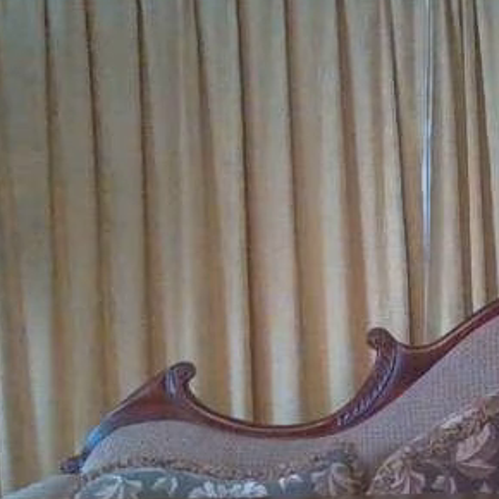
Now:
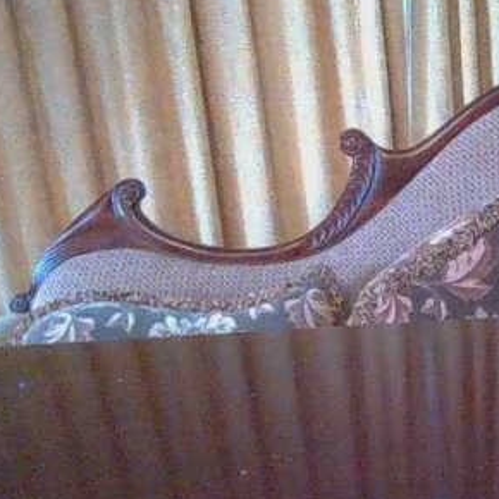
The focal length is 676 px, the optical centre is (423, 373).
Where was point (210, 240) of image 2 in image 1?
[246, 416]
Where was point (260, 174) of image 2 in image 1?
[292, 360]
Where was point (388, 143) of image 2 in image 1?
[406, 340]
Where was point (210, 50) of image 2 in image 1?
[259, 258]
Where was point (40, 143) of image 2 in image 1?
[103, 327]
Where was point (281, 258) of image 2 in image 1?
[308, 435]
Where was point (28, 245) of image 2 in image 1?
[78, 414]
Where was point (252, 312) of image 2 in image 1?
[281, 481]
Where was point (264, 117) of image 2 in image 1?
[299, 313]
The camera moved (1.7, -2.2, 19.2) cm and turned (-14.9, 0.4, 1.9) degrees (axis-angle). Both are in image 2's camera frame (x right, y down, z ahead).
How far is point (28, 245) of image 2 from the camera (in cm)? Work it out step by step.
Match in image 1: (78, 414)
Lens distortion: small
With the camera's turn undone = (78, 414) rotated by (14.9, -0.4, -1.9) degrees = (65, 248)
Disparity in x = 65 - 28 = 37 px
Pixels from centre = 65 - 423 = -358 px
Depth = (focal length * move right - pixels from centre * move ahead) / disparity = (676 * 1.7 - (-358) * 19.2) / 37 = (1149.2 - (-6873.6)) / 37 = 8022.8 / 37 = 216.8 cm
